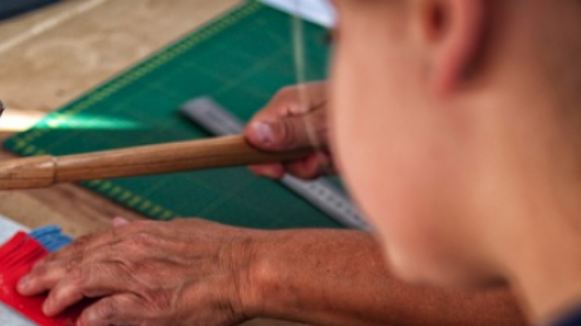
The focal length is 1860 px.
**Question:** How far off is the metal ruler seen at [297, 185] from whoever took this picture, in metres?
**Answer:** 1.57

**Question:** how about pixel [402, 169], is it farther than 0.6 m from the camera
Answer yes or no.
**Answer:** yes

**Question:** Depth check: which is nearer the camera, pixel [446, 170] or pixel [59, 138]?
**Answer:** pixel [446, 170]

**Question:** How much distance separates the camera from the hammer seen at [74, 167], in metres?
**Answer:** 1.40

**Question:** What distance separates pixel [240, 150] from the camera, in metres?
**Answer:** 1.43

